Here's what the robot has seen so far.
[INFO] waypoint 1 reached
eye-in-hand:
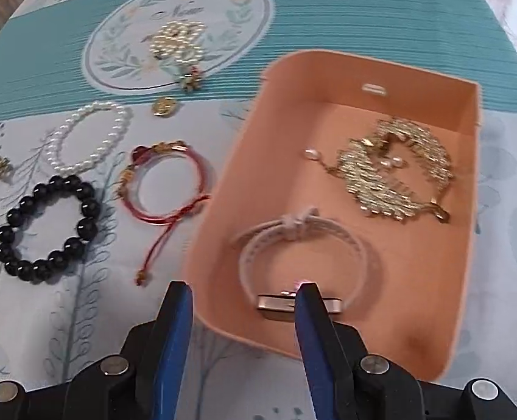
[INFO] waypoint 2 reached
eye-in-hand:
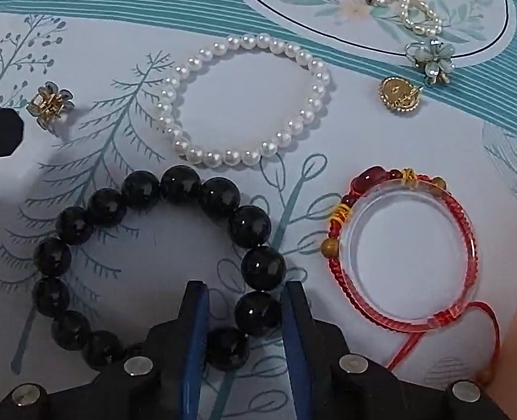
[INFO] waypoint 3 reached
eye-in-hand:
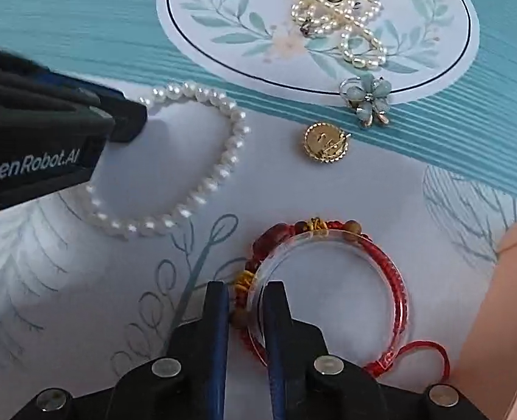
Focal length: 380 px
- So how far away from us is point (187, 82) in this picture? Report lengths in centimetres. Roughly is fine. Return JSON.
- {"answer_cm": 17}
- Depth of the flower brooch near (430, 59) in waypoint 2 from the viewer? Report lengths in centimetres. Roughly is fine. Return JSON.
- {"answer_cm": 15}
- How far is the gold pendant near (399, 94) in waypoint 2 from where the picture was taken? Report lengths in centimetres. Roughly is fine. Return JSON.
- {"answer_cm": 16}
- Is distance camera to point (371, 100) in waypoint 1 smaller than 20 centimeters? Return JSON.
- {"answer": false}
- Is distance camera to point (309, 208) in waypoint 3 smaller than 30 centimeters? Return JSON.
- {"answer": true}
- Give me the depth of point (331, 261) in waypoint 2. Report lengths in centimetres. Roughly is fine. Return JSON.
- {"answer_cm": 13}
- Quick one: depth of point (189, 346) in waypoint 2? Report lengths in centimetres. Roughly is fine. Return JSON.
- {"answer_cm": 8}
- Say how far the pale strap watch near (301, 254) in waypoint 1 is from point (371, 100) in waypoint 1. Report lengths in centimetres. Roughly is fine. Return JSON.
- {"answer_cm": 12}
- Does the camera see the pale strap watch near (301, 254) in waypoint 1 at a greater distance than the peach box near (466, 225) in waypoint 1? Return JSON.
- {"answer": true}
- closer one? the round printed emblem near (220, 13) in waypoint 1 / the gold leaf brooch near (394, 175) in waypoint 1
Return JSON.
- {"answer": "gold leaf brooch"}
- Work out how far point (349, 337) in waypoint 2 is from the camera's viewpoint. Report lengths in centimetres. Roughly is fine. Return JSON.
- {"answer_cm": 13}
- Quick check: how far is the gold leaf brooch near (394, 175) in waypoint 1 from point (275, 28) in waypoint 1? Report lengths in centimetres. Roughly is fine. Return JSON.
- {"answer_cm": 18}
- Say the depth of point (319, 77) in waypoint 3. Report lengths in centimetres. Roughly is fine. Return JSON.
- {"answer_cm": 17}
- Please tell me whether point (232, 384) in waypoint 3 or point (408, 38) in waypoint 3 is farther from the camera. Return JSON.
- {"answer": "point (408, 38) in waypoint 3"}
